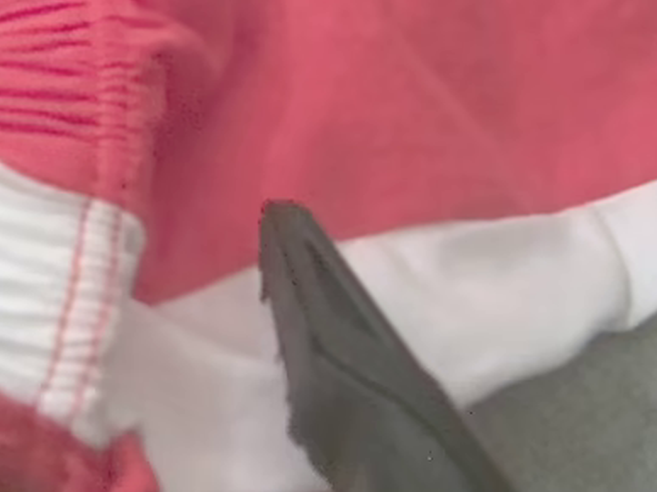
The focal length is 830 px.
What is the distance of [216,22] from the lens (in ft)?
0.373

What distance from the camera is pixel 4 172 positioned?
0.296 ft

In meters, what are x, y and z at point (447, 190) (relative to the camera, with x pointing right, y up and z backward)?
(0.018, 0.009, -0.143)

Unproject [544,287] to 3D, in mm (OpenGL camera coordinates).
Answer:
(33, -6, -149)

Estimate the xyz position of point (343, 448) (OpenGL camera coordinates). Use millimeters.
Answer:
(1, -20, -87)

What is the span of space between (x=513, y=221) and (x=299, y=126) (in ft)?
0.144

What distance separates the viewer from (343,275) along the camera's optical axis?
3.77 inches

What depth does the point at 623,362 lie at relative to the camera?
0.174 metres

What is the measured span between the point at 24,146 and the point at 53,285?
0.017 metres

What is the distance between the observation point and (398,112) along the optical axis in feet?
0.458

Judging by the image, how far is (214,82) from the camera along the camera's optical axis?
0.113m

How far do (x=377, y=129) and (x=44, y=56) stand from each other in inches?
2.27

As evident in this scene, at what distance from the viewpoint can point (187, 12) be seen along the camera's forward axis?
0.108 meters

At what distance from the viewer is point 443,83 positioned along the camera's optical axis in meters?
0.151

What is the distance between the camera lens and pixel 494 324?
139 millimetres
